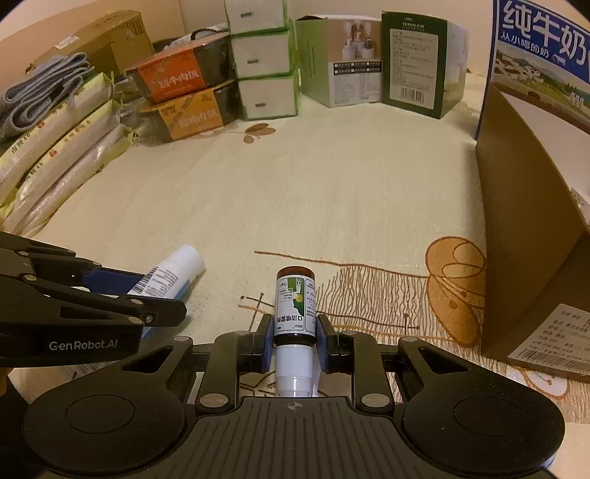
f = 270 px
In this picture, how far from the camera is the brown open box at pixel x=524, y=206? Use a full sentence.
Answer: Relative to the camera, the brown open box at pixel x=524, y=206 sits at a depth of 13.5 cm.
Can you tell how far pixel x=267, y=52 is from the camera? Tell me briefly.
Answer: From the lens, pixel x=267, y=52 is about 35.9 cm away.
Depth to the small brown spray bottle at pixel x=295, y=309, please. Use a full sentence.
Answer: Seen from the camera, the small brown spray bottle at pixel x=295, y=309 lies at a depth of 13.4 cm.
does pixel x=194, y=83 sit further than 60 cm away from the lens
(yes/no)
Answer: No
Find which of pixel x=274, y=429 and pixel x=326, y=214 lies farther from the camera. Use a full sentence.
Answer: Of pixel x=274, y=429 and pixel x=326, y=214, the camera is farther from pixel x=326, y=214.
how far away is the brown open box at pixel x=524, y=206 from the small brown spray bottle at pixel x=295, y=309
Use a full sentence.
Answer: As the crow flies, the small brown spray bottle at pixel x=295, y=309 to the brown open box at pixel x=524, y=206 is 16.4 cm.
